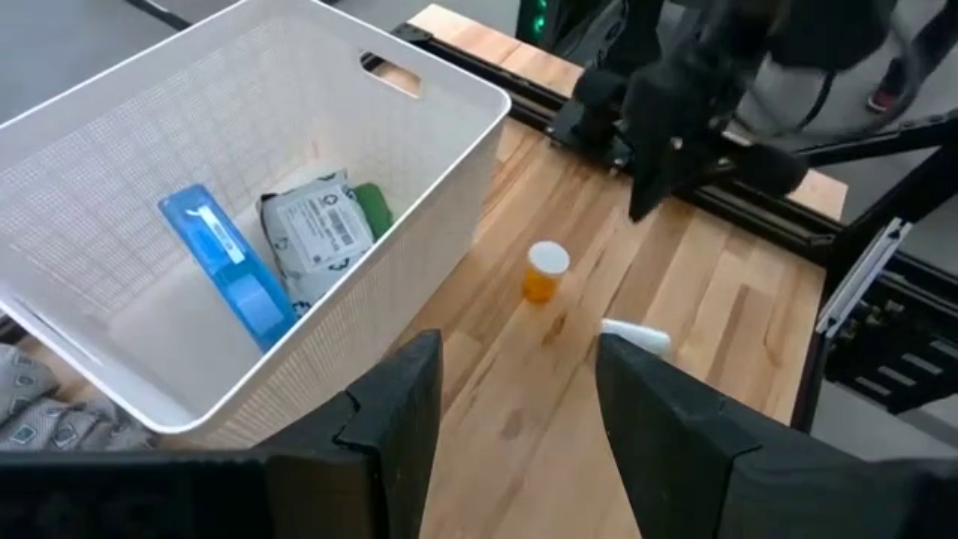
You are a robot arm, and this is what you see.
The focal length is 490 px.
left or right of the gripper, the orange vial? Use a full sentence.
The lateral correction needed for the orange vial is to the right.

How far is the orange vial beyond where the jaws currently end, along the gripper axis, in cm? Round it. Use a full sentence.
Counting only the direction the gripper points, the orange vial is ahead of the jaw tips by 39 cm.

